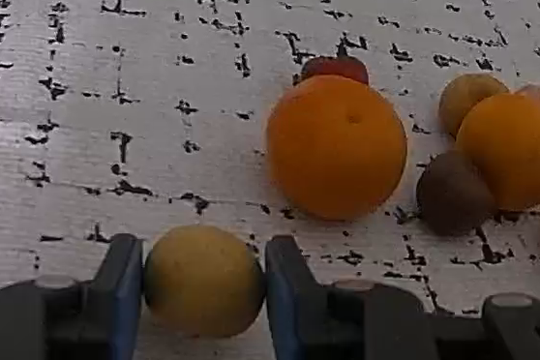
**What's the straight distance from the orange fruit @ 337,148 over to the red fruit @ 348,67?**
Roughly 5.5 cm.

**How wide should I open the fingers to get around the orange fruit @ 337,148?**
Something like 4.2 cm.

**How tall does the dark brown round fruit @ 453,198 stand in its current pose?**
Its top is 1.9 cm up.

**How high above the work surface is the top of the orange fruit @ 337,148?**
Its top is 3.2 cm up.

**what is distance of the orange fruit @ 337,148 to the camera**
It's about 19.5 cm away.

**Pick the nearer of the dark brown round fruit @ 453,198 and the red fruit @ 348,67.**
Looks like the dark brown round fruit.

